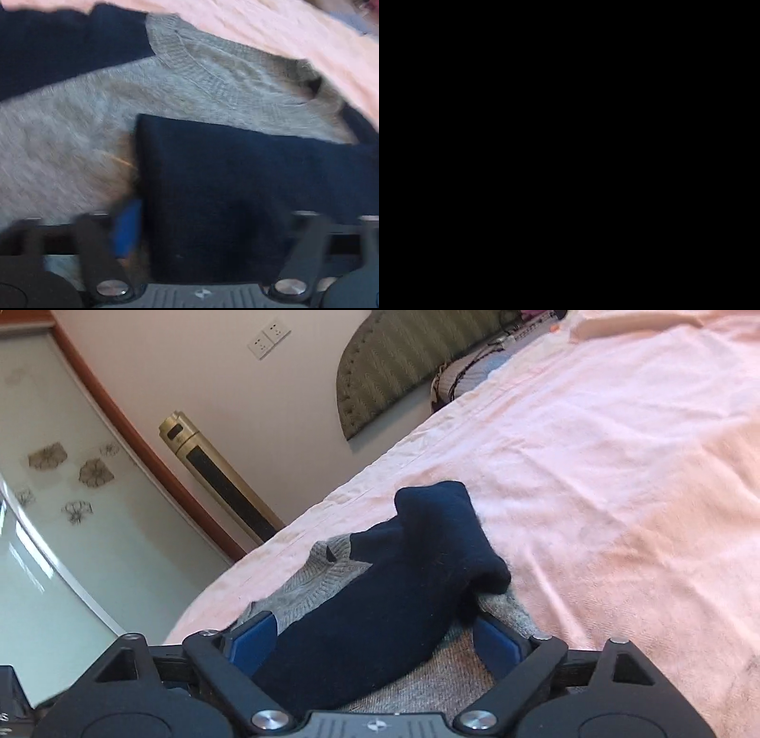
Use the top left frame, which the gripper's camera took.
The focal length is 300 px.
- Camera-to-small grey knit sweater near (15,147) range?
- 5.6 in.
- Quick one: point (303,280) or point (287,195), which is farther out from the camera?
- Point (287,195).
- Is point (45,281) or is point (51,141) the farther one from the camera?
- Point (51,141).
- does point (344,170) exceed 6 in in distance from the camera
Return a boolean.
- True
